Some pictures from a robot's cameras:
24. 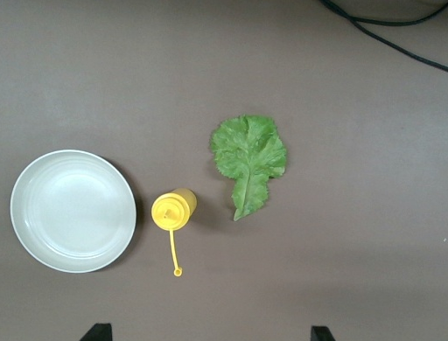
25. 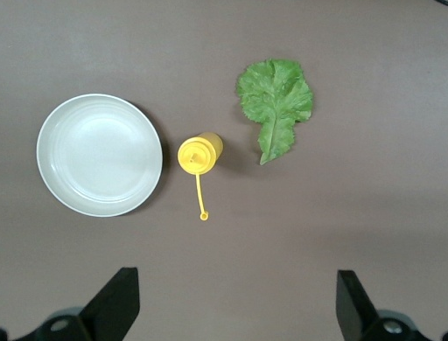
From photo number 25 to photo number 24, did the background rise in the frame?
no

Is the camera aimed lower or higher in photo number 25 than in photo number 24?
lower

